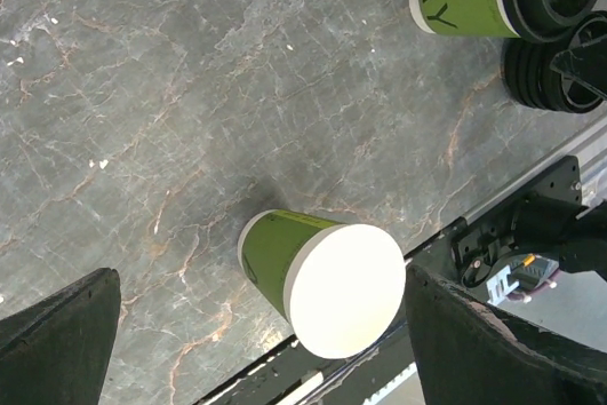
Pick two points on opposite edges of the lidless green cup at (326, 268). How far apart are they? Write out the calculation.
Physical size ≈ 8.1 cm
Endpoints: (275, 310), (376, 228)
Size in pixels = √((376 - 275)² + (310 - 228)²) = 130 px
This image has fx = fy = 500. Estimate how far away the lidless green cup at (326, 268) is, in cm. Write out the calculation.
Distance from the camera = focal length · physical size / size in pixels = 500 · 8.1 / 130 = 31.2 cm
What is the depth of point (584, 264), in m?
0.453
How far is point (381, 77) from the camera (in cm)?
42.0
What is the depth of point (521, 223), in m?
0.518
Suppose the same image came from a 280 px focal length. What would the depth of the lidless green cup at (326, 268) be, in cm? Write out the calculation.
Distance from the camera = focal length · physical size / size in pixels = 280 · 8.1 / 130 = 17.4 cm
